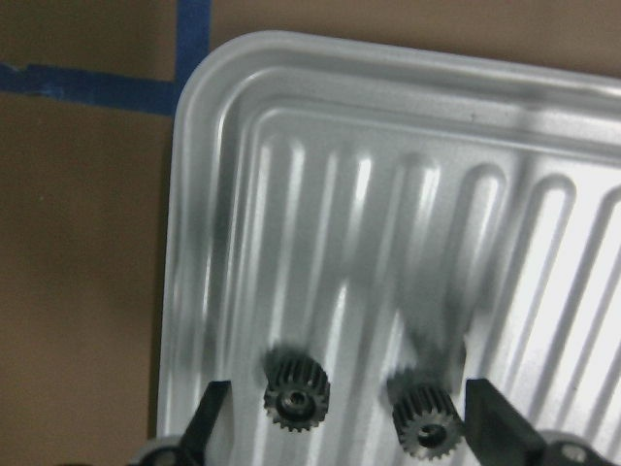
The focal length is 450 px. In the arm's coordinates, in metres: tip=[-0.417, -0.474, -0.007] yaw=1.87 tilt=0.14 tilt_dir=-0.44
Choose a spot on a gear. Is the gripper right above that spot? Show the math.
Gear: at (296, 398)
Going straight down, the gripper lands at: (345, 395)
Error right in the image ≈ -0.016 m
Error up in the image ≈ 0.005 m
Image right, in the arm's axes = (cos(yaw), sin(yaw)) = (cos(1.87), sin(1.87)) = (-0.295, 0.956)
Image up, in the arm's axes = (-sin(yaw), cos(yaw)) = (-0.956, -0.295)
Move = error right × image right + error up × image up = -0.016 × (-0.295, 0.956) + 0.005 × (-0.956, -0.295) = (0.000, -0.017) m
New position = tip + move = (-0.417, -0.474) + (0.000, -0.017) = (-0.417, -0.491) m
Length of the move = √(0.000² + (-0.017)²) = 0.017 m
Lined up (within 0.02 m)? 0.017 < 0.02, so yes
